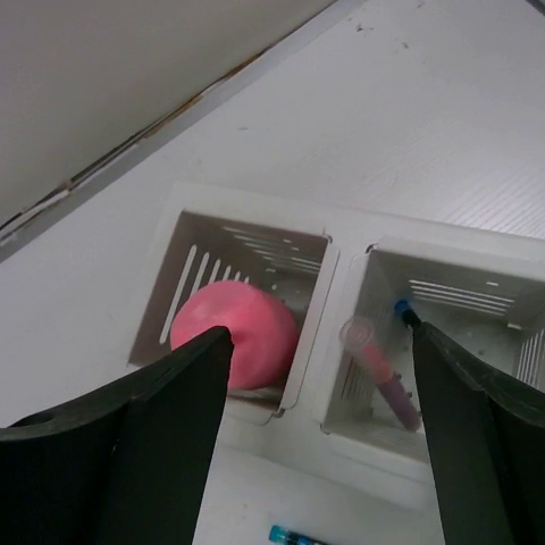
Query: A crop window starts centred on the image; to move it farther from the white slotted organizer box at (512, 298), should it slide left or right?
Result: Left.
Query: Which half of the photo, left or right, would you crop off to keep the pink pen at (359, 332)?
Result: Left.
